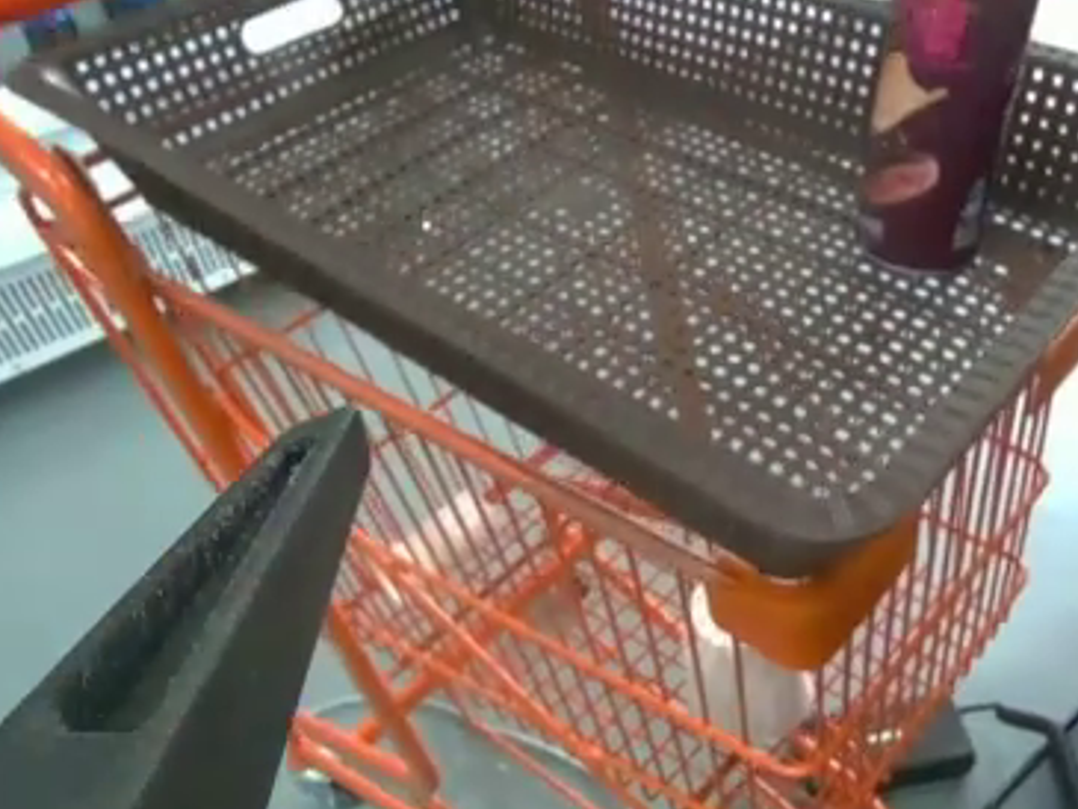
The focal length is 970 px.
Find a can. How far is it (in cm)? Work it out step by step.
Pixel: (946, 110)
Edges: (874, 90), (1006, 123)
Size in pixels = sqrt((1006 - 874)**2 + (123 - 90)**2) = 136 px
Physical size ~ 5.9 cm
Depth = focal length * physical size / size in pixels = 970 * 5.9 / 136 = 42.1 cm
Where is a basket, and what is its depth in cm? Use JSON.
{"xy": [698, 494], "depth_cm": 31.2}
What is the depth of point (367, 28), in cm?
64.4
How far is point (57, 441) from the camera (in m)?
1.49
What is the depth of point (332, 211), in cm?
54.6
